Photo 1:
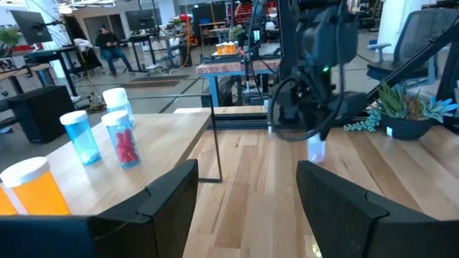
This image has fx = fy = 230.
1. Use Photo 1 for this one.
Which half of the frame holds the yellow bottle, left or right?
left
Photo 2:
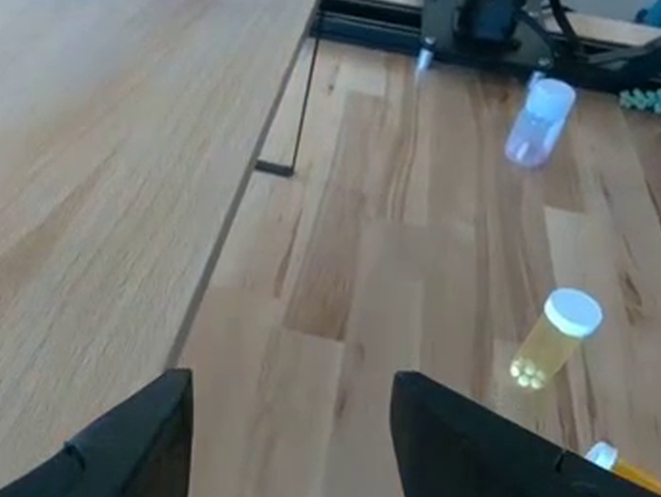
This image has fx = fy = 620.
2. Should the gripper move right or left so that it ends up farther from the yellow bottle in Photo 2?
left
